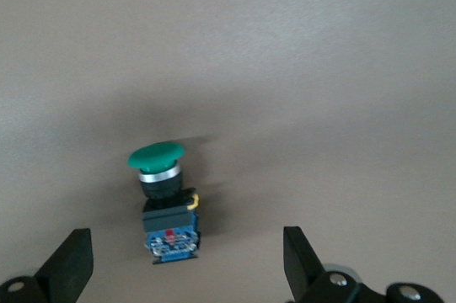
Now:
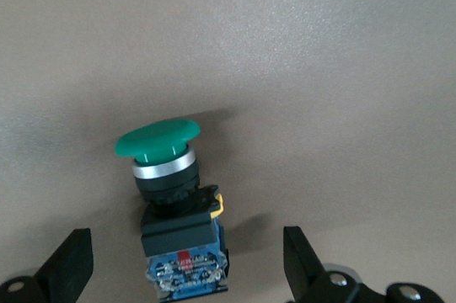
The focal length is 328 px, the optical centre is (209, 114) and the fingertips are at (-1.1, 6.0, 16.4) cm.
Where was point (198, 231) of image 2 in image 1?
[179, 217]
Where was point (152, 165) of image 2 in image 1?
[152, 174]
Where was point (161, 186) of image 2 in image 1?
[156, 187]
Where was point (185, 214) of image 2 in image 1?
[171, 205]
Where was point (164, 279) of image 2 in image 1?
[156, 248]
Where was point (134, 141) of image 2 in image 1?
[140, 158]
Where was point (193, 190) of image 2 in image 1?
[177, 191]
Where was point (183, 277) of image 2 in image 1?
[168, 247]
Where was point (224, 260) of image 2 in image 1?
[196, 237]
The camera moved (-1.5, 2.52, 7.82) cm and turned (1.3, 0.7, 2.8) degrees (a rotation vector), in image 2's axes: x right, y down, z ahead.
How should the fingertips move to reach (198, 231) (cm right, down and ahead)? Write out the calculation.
In image 1: (179, 217)
Lens distortion: small
Without the rotation = (179, 217) rotated by (-1.3, -0.7, -2.8) degrees = (180, 227)
Disparity in x = 180 - 198 = -18 px
Pixels from centre = 180 - 209 = -29 px
Depth = (focal length * move right - pixels from centre * move ahead) / disparity = (328 * (-1.5) - (-29) * 7.82) / (-18) = (-492 - (-226.78)) / (-18) = -265.22 / (-18) = 14.7 cm
Right of the camera = (x - centre x) * depth / focal length = (198 - 209) * 14.7 / 328 = -0.5 cm
Down from the camera = (y - centre y) * depth / focal length = (231 - 114) * 14.7 / 328 = 5.2 cm
Offset = (right, down, depth) - fingertips = (-0.5, 5.2, 14.7) - (-1.1, 6.0, 16.4) = (0.6, -0.8, -1.7) cm
Between the fingers? yes
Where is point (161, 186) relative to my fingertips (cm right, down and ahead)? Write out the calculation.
In image 1: (156, 187)
Lens distortion: small
Without the rotation = (156, 187) rotated by (-1.3, -0.7, -2.8) degrees = (155, 198)
Disparity in y = 198 - 186 = 12 px
Pixels from centre = 198 - 114 = 84 px
Depth = (focal length * move down - pixels from centre * move ahead) / disparity = (328 * 2.52 - 84 * 7.82) / 12 = (826.56 - 656.88) / 12 = 169.68 / 12 = 14.1 cm
Right of the camera = (x - centre x) * depth / focal length = (161 - 209) * 14.1 / 328 = -2.1 cm
Down from the camera = (y - centre y) * depth / focal length = (186 - 114) * 14.1 / 328 = 3.1 cm
Offset = (right, down, depth) - fingertips = (-2.1, 3.1, 14.1) - (-1.1, 6.0, 16.4) = (-1.0, -2.9, -2.3) cm
Between the fingers? no
